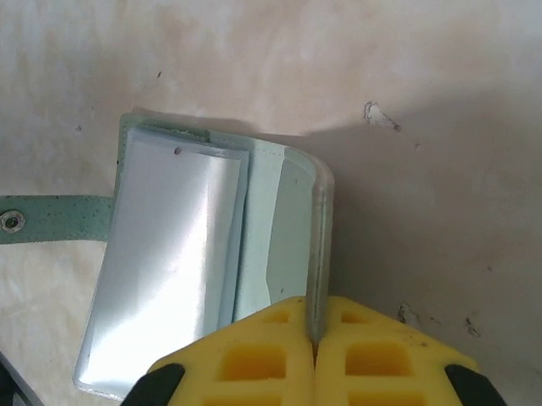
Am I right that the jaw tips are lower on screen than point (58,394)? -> no
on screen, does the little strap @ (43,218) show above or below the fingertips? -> above
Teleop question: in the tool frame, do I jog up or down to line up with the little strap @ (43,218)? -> down
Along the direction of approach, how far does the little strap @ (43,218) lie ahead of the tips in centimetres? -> approx. 7.6 cm
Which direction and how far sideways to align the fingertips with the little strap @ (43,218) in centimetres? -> left: 11.5 cm
